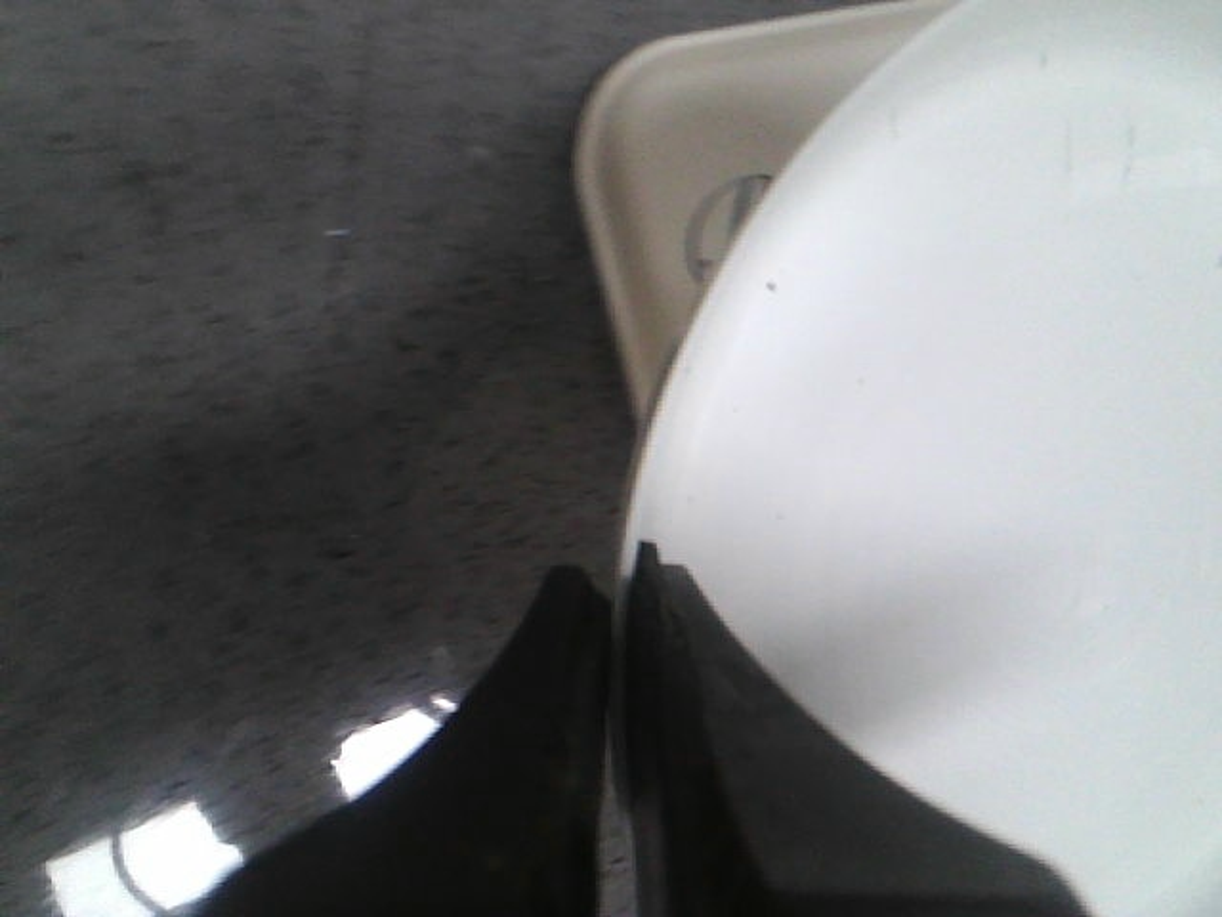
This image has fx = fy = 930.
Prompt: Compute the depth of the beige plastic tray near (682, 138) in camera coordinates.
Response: Approximately 25.2 cm

